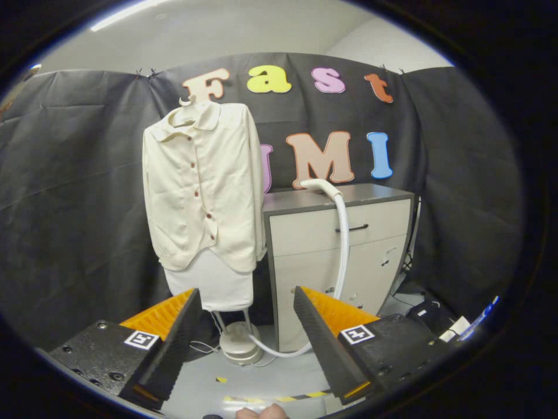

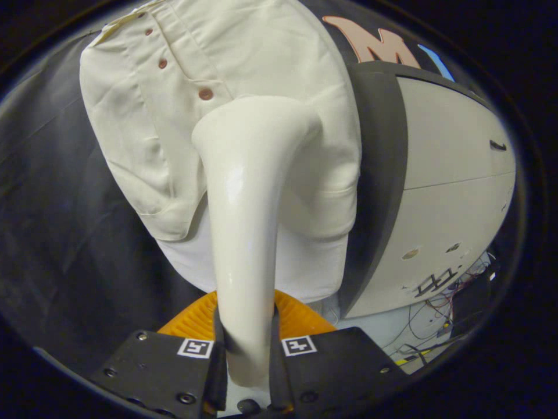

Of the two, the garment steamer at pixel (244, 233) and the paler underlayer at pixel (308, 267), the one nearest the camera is the garment steamer.
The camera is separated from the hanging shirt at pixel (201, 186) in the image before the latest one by 53.8 cm.
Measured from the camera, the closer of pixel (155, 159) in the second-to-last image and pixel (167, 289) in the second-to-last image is pixel (155, 159) in the second-to-last image.
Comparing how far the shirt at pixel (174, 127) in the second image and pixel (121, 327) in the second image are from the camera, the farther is pixel (121, 327) in the second image.
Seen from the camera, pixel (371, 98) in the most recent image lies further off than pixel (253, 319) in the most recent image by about 5.4 cm.
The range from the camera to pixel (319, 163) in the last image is 17.1 cm.
